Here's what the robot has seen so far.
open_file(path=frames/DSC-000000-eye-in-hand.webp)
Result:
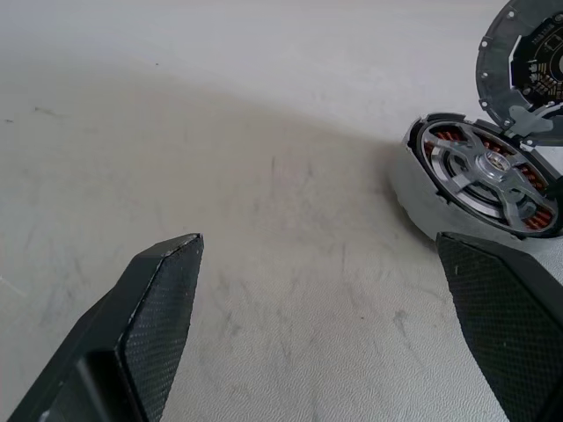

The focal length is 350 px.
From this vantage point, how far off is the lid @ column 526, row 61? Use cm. 18.1
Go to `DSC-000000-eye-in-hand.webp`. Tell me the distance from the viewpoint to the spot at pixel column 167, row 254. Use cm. 7.9
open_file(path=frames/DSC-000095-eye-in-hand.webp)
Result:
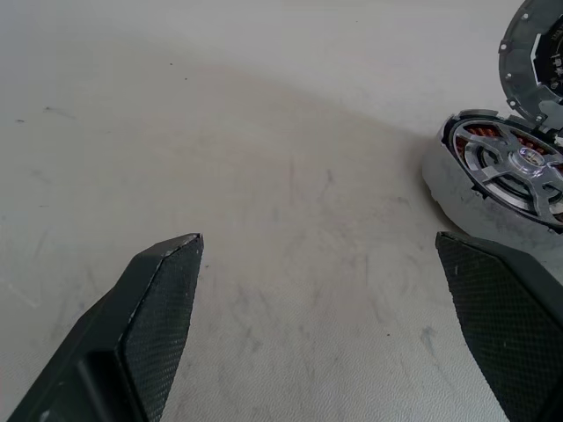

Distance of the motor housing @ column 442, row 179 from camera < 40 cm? Yes
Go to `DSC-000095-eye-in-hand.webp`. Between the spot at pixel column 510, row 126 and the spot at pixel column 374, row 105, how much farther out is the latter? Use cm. 3.7
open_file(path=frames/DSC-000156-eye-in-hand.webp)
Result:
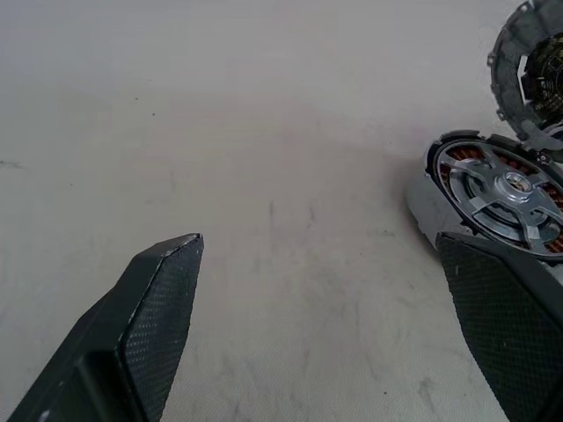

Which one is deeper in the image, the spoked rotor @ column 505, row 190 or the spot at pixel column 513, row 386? spoked rotor @ column 505, row 190
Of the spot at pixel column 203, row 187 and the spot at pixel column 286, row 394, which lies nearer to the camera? spot at pixel column 286, row 394
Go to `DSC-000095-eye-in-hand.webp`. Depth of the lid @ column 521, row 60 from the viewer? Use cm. 17.8
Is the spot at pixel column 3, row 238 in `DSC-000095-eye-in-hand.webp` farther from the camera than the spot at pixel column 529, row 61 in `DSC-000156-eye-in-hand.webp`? No
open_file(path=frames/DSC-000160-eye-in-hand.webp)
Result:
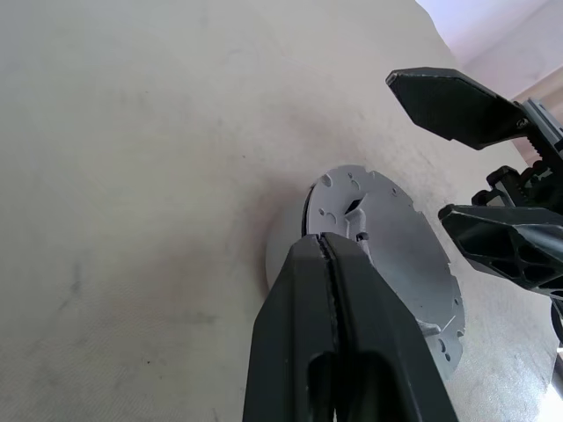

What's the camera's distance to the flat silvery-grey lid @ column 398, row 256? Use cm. 14.1
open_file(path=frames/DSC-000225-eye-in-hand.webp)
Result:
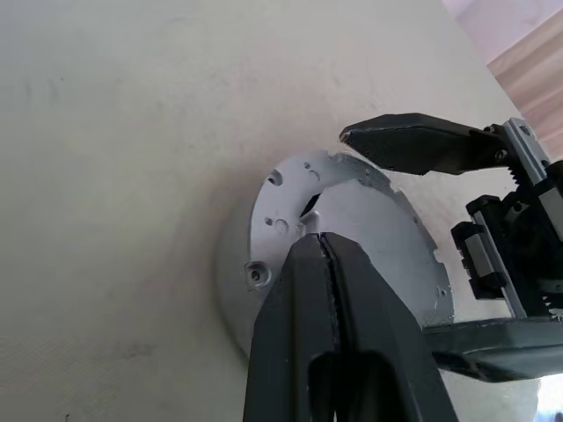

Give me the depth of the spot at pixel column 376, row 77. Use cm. 26.0
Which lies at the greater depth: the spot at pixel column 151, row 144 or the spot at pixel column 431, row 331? spot at pixel column 151, row 144
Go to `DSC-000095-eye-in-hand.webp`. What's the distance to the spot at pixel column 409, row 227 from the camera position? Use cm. 16.5
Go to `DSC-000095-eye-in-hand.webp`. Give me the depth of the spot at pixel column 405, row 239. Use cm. 16.0
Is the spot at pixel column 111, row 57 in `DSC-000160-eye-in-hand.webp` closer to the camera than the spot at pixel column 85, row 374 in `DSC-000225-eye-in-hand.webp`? No
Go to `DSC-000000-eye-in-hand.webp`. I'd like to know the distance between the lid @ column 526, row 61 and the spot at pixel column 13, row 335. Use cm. 26.4
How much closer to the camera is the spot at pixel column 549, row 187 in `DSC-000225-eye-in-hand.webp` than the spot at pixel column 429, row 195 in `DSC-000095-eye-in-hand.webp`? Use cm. 6.2
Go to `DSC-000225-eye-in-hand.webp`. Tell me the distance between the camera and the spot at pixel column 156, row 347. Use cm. 9.9
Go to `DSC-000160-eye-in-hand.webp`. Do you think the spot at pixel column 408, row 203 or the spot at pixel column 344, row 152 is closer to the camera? spot at pixel column 408, row 203
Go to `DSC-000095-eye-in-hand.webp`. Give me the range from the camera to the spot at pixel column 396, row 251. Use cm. 15.5
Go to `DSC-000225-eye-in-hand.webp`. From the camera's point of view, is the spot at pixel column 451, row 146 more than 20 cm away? No
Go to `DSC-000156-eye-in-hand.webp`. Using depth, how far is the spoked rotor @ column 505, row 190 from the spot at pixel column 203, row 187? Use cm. 14.3
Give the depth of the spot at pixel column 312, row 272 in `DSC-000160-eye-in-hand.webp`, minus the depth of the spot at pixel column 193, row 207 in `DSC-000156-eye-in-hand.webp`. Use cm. -9.2
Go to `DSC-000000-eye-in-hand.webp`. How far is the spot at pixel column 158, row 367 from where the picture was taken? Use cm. 7.0
